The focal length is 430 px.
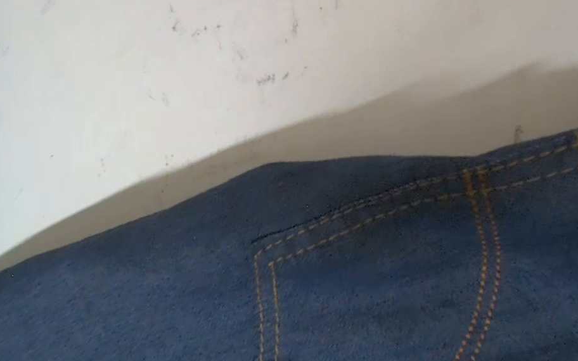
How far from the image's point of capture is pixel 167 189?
0.221 m

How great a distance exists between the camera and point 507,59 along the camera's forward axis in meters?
0.169

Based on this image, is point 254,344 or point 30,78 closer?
point 254,344

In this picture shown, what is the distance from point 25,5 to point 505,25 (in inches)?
10.33

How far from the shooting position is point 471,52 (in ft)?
0.573

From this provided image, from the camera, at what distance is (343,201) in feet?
0.487

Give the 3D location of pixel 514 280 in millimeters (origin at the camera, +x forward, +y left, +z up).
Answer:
(145, -80, -33)

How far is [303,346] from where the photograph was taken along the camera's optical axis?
16.9 centimetres

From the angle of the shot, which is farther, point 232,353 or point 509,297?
point 232,353

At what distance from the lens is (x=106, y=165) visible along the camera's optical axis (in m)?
0.235

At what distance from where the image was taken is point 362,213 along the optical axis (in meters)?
0.147

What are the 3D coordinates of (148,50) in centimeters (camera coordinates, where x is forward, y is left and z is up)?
(23.1, 7.2, 6.4)

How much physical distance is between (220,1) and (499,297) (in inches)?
7.09

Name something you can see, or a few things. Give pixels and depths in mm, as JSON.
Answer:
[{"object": "back pocket", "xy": [367, 300], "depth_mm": 161}]

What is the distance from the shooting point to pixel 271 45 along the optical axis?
0.679 ft

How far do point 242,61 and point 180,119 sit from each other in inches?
1.65

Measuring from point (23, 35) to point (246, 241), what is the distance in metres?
0.197

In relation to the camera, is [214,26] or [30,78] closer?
[214,26]
